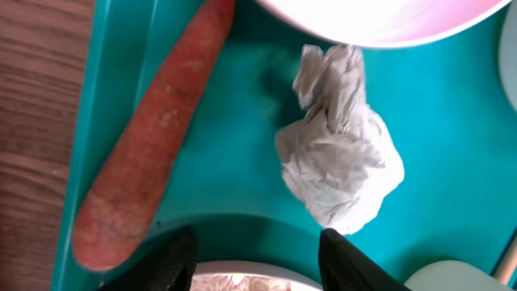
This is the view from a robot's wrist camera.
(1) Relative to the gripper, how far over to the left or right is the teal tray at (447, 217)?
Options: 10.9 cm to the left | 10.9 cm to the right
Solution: 10.9 cm to the right
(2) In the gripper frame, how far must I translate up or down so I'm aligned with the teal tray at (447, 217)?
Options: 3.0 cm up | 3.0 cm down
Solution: 3.0 cm down
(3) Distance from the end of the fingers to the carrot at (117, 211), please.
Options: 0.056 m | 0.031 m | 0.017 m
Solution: 0.056 m
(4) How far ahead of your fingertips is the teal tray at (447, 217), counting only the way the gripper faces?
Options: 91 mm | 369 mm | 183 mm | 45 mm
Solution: 45 mm
